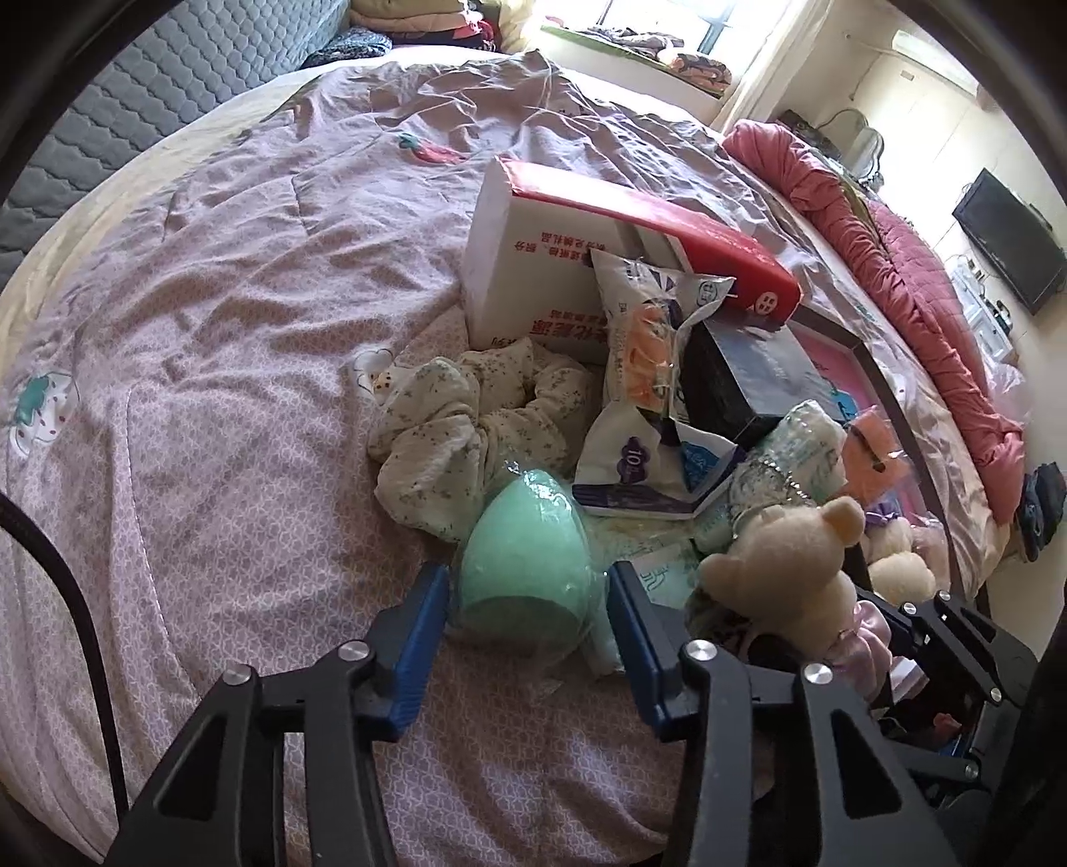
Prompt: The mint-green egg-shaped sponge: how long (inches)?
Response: ~2.2 inches

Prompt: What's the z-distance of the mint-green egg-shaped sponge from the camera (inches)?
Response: ~4.3 inches

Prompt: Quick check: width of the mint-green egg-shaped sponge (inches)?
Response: ~1.5 inches

